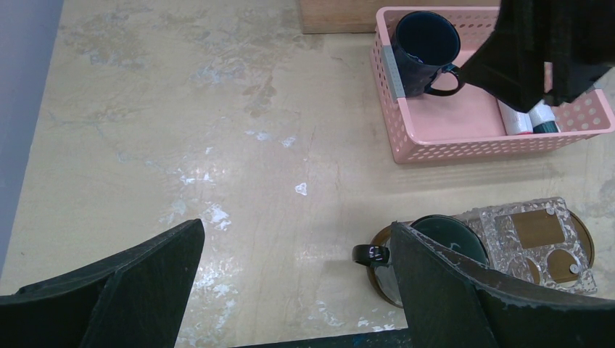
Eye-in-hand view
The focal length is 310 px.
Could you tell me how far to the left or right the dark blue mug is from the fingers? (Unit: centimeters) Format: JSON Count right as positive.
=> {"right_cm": 18}
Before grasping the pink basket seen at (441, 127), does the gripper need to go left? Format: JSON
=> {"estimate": false}
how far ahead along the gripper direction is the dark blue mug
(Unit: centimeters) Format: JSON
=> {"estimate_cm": 37}
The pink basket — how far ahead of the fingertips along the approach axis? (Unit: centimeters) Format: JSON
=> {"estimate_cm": 29}
